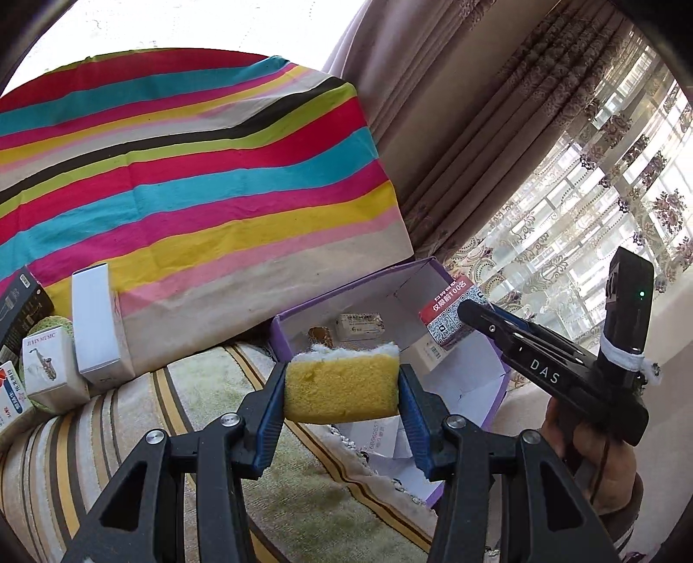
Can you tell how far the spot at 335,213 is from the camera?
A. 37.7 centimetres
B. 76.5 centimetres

A

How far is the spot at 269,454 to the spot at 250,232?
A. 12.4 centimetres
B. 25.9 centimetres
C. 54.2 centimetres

B

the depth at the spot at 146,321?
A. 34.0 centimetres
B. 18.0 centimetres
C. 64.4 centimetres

B

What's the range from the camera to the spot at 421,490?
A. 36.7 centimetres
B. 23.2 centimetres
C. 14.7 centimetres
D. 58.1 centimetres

B

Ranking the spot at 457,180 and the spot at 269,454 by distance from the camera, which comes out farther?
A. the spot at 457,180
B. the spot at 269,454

A

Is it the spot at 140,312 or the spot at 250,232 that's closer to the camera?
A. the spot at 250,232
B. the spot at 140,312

B

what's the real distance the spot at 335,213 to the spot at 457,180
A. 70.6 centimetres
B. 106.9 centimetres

A

